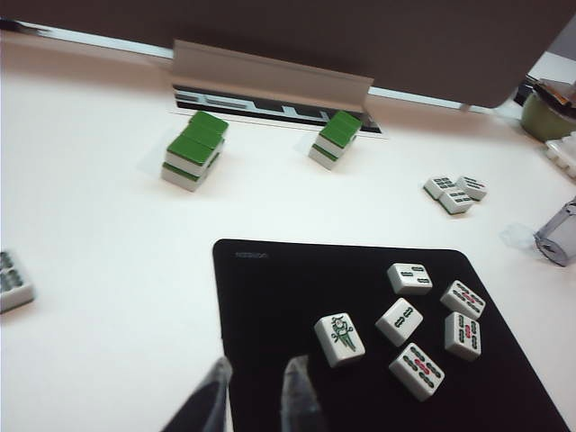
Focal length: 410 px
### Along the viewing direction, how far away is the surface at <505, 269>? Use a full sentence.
From where the picture was taken, the surface at <505, 269> is about 600mm away.

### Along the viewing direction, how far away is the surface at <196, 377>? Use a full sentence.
From where the picture was taken, the surface at <196, 377> is about 338mm away.

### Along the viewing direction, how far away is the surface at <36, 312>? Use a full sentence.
From where the picture was taken, the surface at <36, 312> is about 329mm away.

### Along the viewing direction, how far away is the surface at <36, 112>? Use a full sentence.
From where the picture was taken, the surface at <36, 112> is about 483mm away.

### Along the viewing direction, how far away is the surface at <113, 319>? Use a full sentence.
From where the picture was taken, the surface at <113, 319> is about 347mm away.

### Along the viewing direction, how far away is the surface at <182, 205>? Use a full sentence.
From where the picture was taken, the surface at <182, 205> is about 463mm away.

